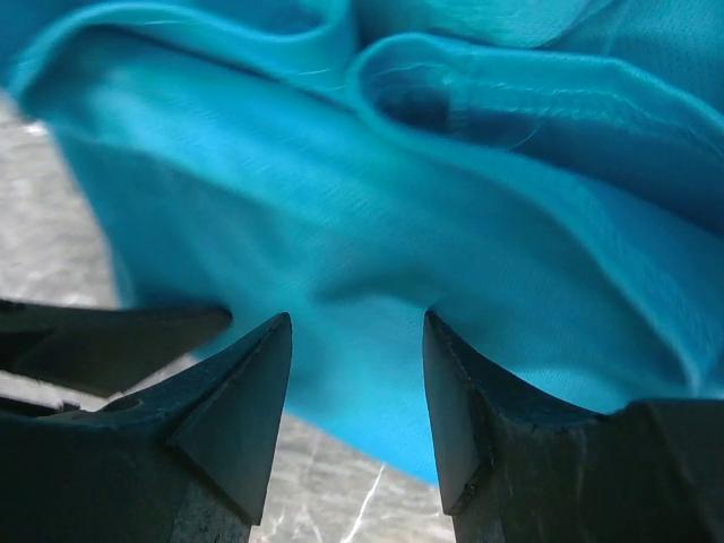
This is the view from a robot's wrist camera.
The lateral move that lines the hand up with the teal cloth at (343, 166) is 0.2 centimetres left.
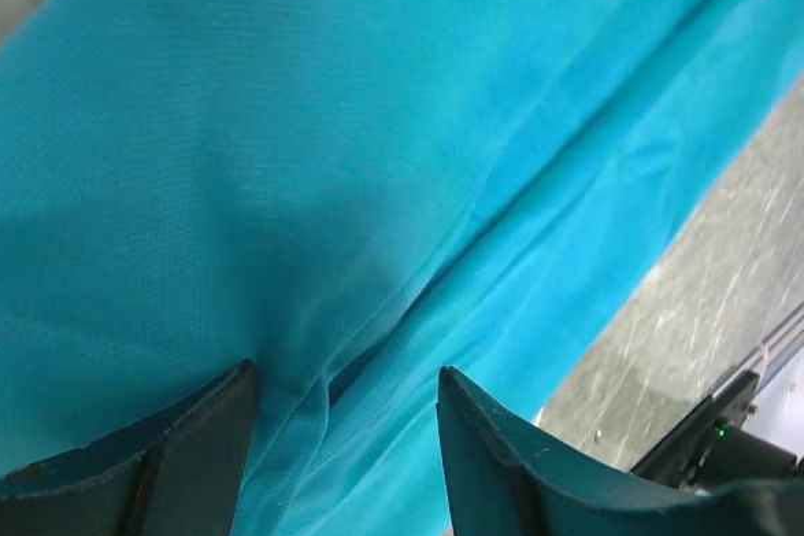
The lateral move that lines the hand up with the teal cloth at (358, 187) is 0.4 centimetres right.
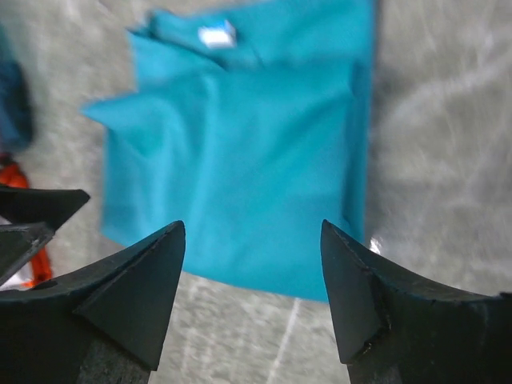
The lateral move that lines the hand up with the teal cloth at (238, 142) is 1.1 centimetres left.
